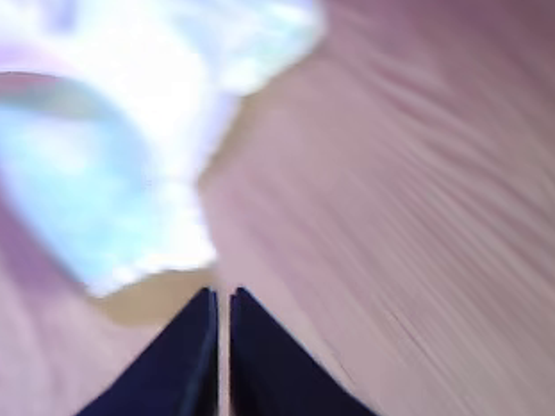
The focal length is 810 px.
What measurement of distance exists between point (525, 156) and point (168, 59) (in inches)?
5.86

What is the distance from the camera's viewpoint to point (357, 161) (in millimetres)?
313

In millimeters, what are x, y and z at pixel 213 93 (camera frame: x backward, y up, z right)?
(-298, 43, -24)

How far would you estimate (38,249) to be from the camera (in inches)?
10.27

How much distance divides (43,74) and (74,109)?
0.018 meters

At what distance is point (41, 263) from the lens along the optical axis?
258 millimetres

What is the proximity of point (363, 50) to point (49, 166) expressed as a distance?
146 millimetres

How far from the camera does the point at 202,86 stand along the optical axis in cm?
29.9

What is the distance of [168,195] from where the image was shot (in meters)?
0.283

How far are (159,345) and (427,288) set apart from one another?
0.193 meters

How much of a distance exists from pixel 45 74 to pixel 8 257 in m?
0.074

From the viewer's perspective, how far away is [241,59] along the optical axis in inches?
11.87

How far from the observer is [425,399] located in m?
0.266

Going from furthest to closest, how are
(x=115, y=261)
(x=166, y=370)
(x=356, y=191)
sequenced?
(x=356, y=191) > (x=115, y=261) > (x=166, y=370)

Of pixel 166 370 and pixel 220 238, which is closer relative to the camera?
pixel 166 370

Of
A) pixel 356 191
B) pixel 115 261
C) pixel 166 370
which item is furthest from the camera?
pixel 356 191

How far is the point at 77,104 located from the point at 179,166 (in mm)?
45

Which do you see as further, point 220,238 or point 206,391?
point 220,238

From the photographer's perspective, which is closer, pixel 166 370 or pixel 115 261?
pixel 166 370

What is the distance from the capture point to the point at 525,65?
1.196 feet

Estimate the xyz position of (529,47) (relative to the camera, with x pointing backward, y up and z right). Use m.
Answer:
(-0.372, 0.073, 0.113)

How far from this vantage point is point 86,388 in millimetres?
240

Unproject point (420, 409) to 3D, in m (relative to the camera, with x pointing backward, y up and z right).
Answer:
(-0.264, -0.063, 0.044)
